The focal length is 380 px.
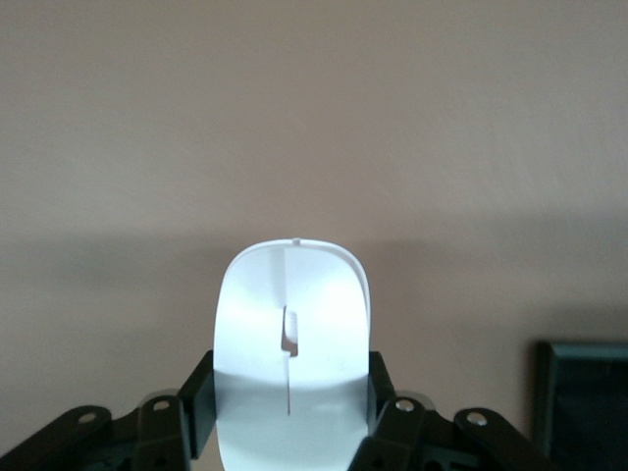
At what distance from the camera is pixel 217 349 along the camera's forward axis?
0.14m

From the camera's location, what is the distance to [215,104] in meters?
0.21

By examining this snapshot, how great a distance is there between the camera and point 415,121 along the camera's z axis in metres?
0.20

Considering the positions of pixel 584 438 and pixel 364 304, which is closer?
pixel 364 304

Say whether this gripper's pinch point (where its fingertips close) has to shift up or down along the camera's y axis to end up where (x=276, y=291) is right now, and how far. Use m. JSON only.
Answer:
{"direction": "up", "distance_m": 0.043}

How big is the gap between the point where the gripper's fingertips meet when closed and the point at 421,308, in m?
0.09

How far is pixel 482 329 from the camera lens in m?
0.21

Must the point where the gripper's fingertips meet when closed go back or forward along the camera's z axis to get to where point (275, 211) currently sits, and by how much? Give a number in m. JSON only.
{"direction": "forward", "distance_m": 0.049}

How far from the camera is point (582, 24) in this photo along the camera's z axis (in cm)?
19.7

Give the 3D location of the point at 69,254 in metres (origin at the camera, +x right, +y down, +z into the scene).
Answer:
(-0.146, 0.009, 0.223)

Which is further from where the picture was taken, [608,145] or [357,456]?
[608,145]

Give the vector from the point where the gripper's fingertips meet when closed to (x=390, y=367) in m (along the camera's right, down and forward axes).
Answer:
(0.052, 0.011, 0.052)

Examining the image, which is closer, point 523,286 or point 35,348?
point 523,286

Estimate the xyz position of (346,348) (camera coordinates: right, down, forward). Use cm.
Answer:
(1.1, 4.0, 13.8)

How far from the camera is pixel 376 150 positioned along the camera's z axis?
0.682 feet

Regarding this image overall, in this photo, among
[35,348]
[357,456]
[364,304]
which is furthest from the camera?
[35,348]

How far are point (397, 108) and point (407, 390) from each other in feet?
0.52

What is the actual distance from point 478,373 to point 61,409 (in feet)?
0.82

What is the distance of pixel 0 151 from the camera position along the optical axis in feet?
0.72

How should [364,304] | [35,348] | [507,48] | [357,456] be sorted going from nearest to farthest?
1. [357,456]
2. [364,304]
3. [507,48]
4. [35,348]

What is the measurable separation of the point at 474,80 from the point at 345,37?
73 millimetres

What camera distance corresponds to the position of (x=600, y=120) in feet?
0.66

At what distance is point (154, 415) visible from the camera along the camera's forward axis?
0.11 m

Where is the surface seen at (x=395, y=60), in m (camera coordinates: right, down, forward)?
(0.042, -0.097, 0.204)

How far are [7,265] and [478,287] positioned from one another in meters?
0.28

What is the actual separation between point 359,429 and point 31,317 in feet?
0.68

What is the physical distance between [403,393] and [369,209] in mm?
106
